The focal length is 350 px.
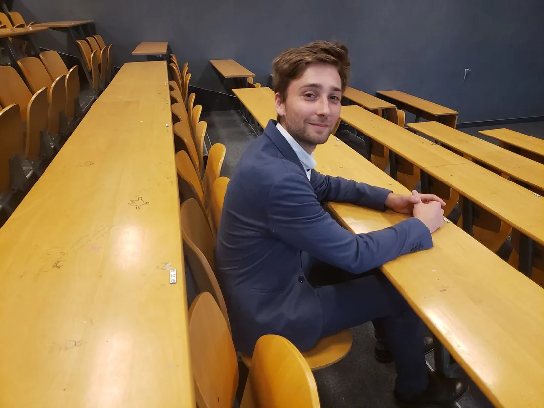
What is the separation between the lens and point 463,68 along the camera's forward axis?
515cm

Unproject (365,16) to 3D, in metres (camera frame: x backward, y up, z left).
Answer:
(-4.64, 2.52, -1.25)

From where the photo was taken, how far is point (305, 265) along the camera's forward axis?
1334mm

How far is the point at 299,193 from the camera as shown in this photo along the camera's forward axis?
0.90 m

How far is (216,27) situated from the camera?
443cm

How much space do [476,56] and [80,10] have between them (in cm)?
543

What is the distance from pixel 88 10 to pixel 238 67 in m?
1.99

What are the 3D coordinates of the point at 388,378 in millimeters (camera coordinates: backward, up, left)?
(-1384, -695, -465)

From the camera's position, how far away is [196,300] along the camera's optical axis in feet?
2.35

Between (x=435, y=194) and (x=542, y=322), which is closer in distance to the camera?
(x=542, y=322)

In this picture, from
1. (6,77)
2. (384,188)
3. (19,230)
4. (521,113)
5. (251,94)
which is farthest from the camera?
(521,113)

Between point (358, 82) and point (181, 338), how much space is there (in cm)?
500

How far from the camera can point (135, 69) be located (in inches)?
131

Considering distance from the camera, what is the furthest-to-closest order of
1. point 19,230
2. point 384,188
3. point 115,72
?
1. point 115,72
2. point 384,188
3. point 19,230

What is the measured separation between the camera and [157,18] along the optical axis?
4285mm

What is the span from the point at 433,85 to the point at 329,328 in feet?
17.1

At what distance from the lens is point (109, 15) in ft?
13.9

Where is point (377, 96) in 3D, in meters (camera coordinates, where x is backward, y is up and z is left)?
(-5.12, 1.59, -1.56)

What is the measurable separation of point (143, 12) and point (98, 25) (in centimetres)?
59

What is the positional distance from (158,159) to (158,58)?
3448 millimetres

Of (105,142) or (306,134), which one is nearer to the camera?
(306,134)

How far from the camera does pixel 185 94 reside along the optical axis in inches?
142

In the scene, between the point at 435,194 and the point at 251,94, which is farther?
the point at 251,94
